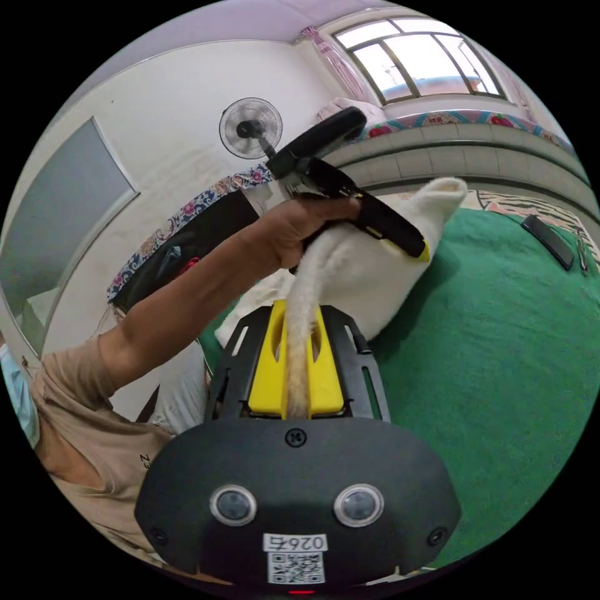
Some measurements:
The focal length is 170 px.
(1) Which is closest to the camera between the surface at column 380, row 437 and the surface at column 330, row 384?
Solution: The surface at column 380, row 437
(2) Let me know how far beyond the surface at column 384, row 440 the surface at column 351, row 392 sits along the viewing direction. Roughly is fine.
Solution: 2 cm
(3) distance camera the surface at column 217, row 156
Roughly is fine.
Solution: 129 cm
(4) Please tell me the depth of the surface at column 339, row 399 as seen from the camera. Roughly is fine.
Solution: 6 cm
